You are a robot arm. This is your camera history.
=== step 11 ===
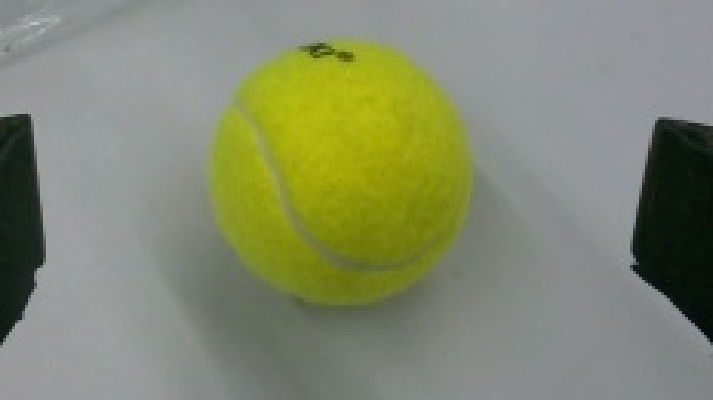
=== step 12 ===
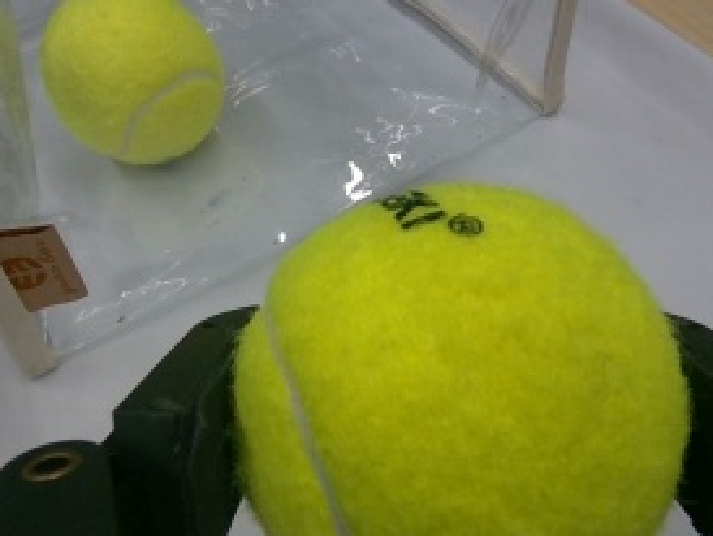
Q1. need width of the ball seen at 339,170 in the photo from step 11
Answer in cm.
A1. 6 cm.

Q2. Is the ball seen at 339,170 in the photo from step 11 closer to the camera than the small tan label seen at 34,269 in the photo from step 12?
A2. Yes.

